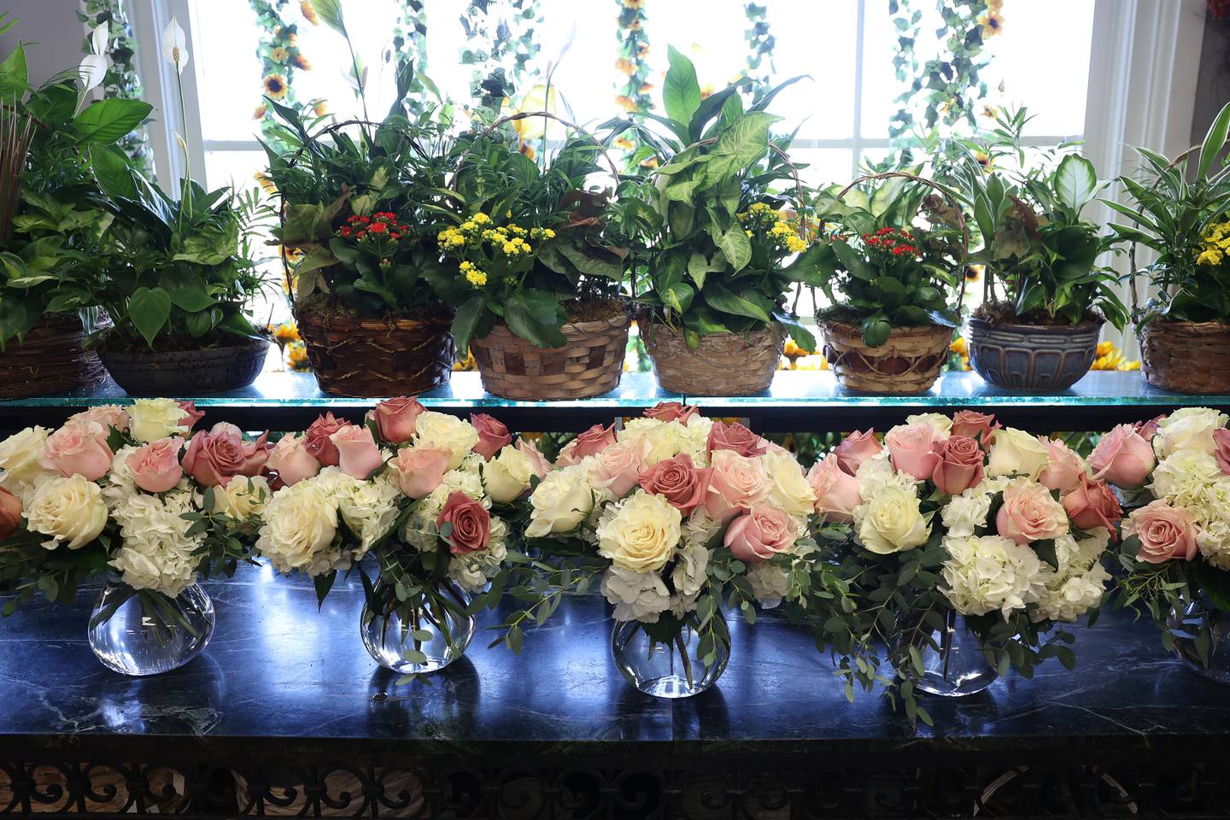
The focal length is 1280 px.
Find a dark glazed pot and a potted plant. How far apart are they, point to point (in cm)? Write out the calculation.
Dark glazed pot: pixel (187, 369), depth ≈ 191.1 cm
Potted plant: pixel (178, 277), depth ≈ 186.1 cm
Difference in the image plane ≈ 13.2 cm
Depth difference = 191.1 - 186.1 = 5.0 cm
Straight-line distance = √(difference in the image plane² + depth difference²) = √(13.2² + 5.0²) = 14.1 cm
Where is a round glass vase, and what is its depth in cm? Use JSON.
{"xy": [149, 629], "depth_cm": 160.8}
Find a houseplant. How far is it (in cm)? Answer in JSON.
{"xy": [1036, 263], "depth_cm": 187.0}
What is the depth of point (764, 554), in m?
1.407
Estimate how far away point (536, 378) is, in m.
1.847
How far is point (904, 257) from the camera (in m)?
1.847
